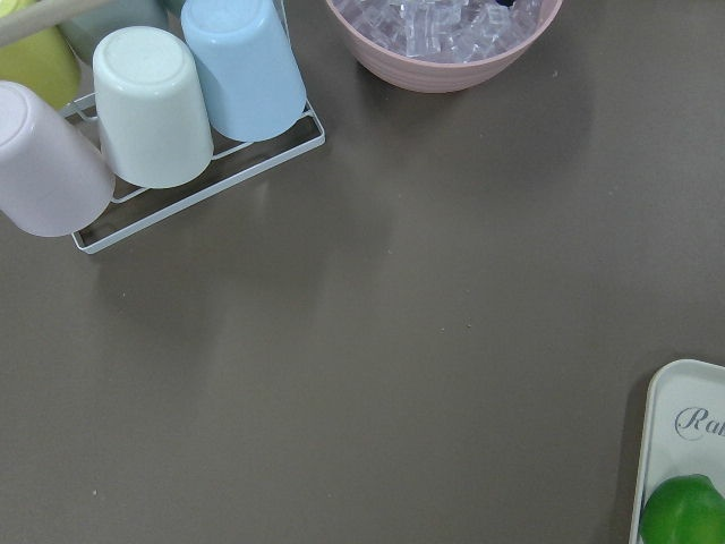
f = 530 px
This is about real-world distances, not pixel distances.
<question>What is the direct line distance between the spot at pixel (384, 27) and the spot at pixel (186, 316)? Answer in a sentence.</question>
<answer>The spot at pixel (186, 316) lies at a distance from the spot at pixel (384, 27) of about 288 millimetres.</answer>
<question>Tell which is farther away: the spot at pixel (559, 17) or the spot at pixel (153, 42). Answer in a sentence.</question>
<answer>Looking at the spot at pixel (559, 17) and the spot at pixel (153, 42), the one further back is the spot at pixel (559, 17).</answer>
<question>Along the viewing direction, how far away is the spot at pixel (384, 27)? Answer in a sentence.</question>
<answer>The estimated depth of the spot at pixel (384, 27) from the camera is 431 millimetres.</answer>
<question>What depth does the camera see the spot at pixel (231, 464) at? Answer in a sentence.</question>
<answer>From where the picture was taken, the spot at pixel (231, 464) is about 411 millimetres away.</answer>
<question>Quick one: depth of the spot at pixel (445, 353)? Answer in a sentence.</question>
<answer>The estimated depth of the spot at pixel (445, 353) from the camera is 435 millimetres.</answer>
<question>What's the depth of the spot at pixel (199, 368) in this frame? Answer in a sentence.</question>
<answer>Seen from the camera, the spot at pixel (199, 368) lies at a depth of 426 millimetres.</answer>
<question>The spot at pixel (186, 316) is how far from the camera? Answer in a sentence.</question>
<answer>The z-distance from the camera to the spot at pixel (186, 316) is 435 millimetres.</answer>
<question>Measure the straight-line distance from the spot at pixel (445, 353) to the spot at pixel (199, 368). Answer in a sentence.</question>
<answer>The distance from the spot at pixel (445, 353) to the spot at pixel (199, 368) is 201 millimetres.</answer>
